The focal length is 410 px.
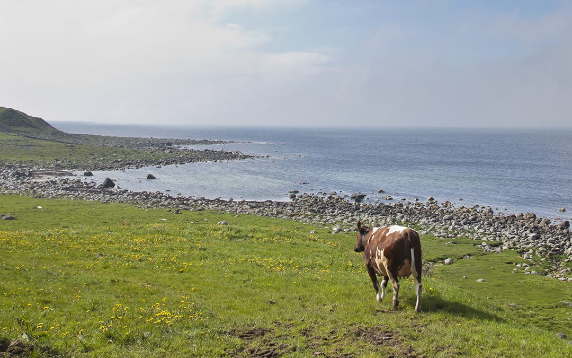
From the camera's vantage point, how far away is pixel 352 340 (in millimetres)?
12539

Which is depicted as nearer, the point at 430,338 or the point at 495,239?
the point at 430,338

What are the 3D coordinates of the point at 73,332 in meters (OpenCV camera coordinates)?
(-6.01, 4.33, 11.71)

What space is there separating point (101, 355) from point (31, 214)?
43.4m

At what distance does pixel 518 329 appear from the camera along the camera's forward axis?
43.4 ft

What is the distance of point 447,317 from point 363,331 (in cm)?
327

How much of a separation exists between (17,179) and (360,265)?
7307cm

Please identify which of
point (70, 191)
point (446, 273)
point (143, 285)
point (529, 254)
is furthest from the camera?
point (70, 191)

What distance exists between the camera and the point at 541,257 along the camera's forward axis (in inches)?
1441

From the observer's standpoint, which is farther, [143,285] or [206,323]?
[143,285]

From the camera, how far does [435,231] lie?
47781 mm

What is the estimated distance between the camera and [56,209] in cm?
5122

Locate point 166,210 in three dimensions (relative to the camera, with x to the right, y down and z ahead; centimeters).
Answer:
(-1618, 423, 5612)

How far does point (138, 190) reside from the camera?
74.1 m

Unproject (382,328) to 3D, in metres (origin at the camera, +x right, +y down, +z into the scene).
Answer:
(3.16, 4.86, 13.53)

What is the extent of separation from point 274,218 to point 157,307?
3981 cm

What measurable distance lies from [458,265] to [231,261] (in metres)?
19.0

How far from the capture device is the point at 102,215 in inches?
1950

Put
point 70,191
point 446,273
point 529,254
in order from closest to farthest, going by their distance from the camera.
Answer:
point 446,273 < point 529,254 < point 70,191

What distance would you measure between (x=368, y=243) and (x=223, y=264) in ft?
29.9

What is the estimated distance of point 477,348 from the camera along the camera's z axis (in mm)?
11711

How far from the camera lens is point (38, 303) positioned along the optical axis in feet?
45.8
